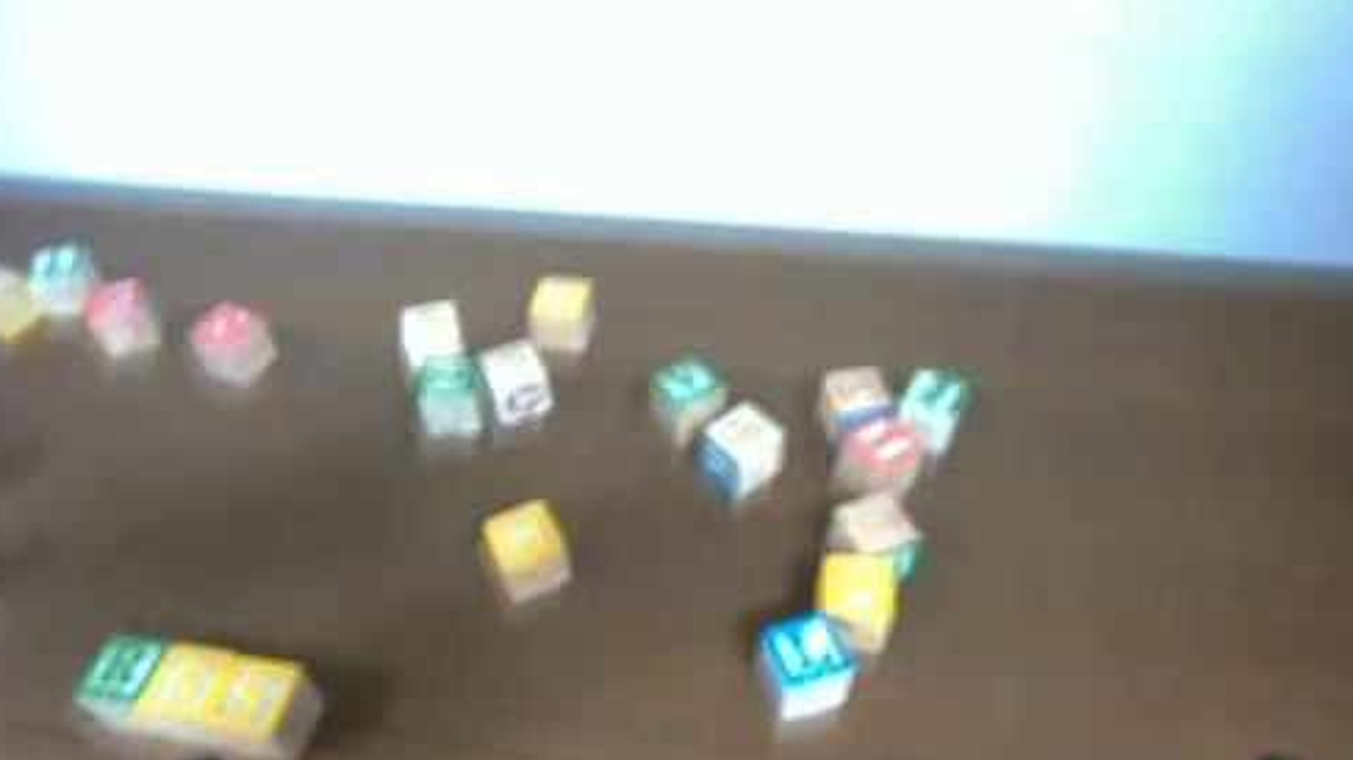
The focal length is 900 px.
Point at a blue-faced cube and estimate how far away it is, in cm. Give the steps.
Location: (808, 667)
Endpoints: (786, 620), (827, 711)
Apparent span = sqrt((827 - 786)**2 + (711 - 620)**2) = 100 px
Actual span ~ 4.4 cm
Distance from the camera = focal length * actual span / apparent span = 900 * 4.4 / 100 = 39.6 cm
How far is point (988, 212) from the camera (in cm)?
59.9
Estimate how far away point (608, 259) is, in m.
0.611
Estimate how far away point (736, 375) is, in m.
0.533
